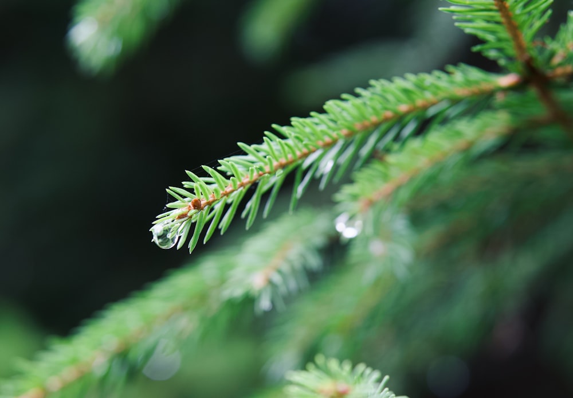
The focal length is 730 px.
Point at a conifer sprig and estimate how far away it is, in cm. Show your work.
Pixel: (317, 148)
Edge pixels: (151, 228), (518, 76)
Apparent size = sqrt((518 - 151)**2 + (228 - 76)**2) = 397 px
Real size ~ 9.0 cm
Distance from the camera = focal length * real size / apparent size = 730 * 9.0 / 397 = 16.5 cm
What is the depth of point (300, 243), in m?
0.214
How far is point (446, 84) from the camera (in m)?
0.172
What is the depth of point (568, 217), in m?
0.218
